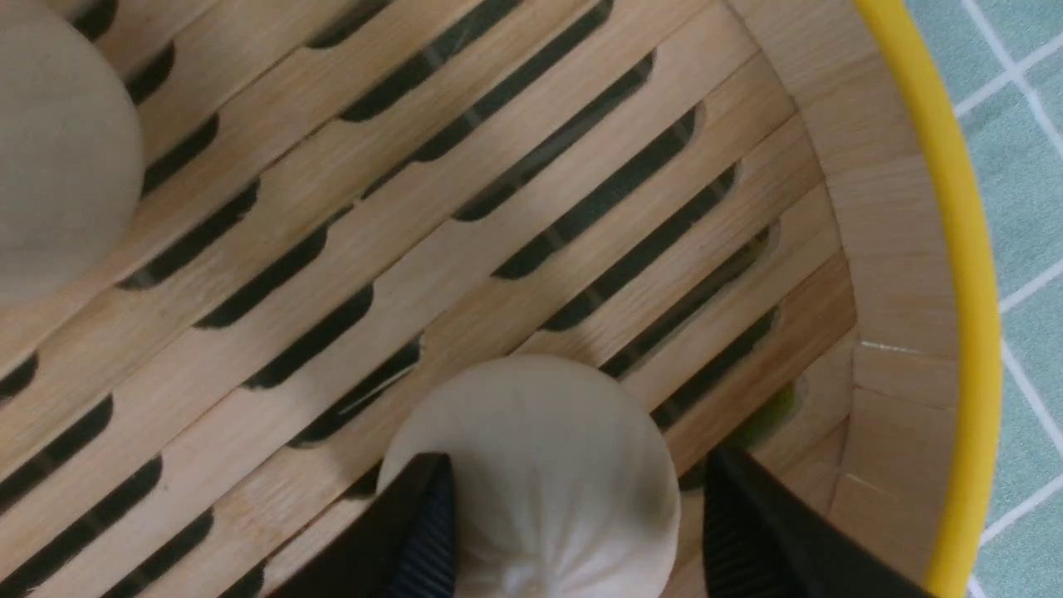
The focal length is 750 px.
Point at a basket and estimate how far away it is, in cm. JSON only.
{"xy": [640, 188], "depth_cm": 16.1}
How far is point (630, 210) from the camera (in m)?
0.160
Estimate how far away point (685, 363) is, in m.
0.160
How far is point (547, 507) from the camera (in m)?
0.117
